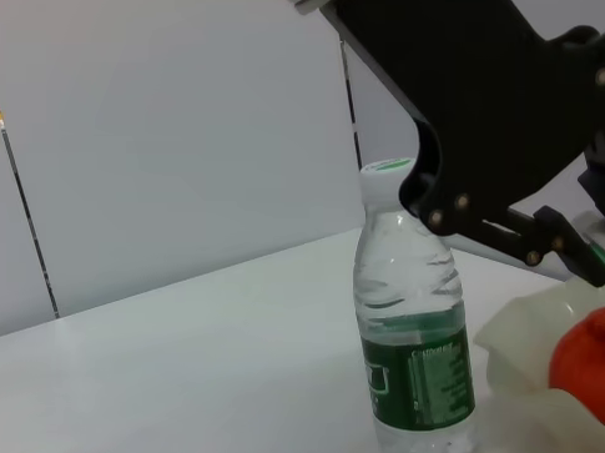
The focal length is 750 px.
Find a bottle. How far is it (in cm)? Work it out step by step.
Pixel: (414, 338)
Endpoints: (357, 320), (465, 308)
Size in pixels = √((465 − 357)² + (320 − 308)²) = 109 px
True size ≈ 5.9 cm
Depth = focal length × true size / size in pixels = 750 × 5.9 / 109 = 40.6 cm
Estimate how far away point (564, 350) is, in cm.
44.6
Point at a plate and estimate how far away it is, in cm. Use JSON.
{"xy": [520, 335], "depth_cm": 48.2}
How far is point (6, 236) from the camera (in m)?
0.834
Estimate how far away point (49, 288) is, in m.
0.860
